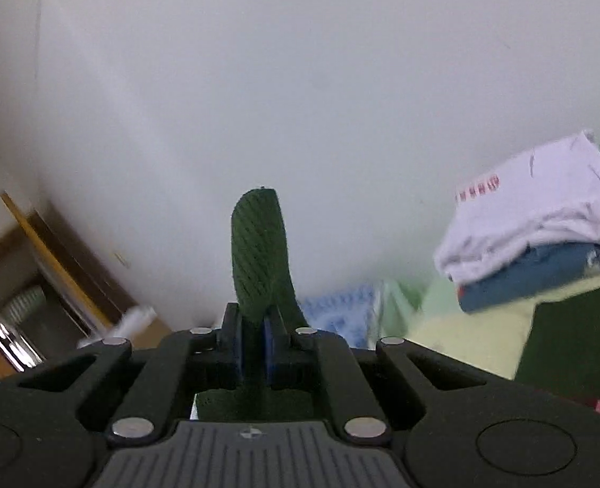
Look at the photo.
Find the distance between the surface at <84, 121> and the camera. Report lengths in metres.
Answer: Around 1.135m
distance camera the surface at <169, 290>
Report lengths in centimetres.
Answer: Around 158.1cm
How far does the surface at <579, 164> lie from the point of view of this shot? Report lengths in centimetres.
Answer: Around 37.9cm
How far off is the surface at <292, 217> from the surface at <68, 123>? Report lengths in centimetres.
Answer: Around 94.0cm
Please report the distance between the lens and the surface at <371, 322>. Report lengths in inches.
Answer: Around 27.3in
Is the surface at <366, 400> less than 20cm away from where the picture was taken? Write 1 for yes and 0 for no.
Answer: 1
